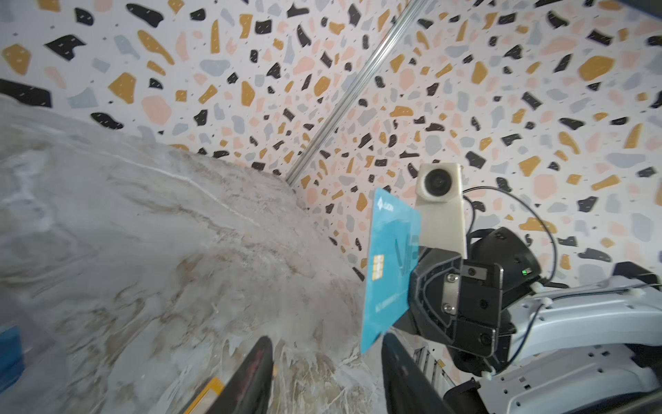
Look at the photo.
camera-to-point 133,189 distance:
39 cm.
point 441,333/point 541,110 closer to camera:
Point 441,333.
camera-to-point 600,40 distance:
57 cm.
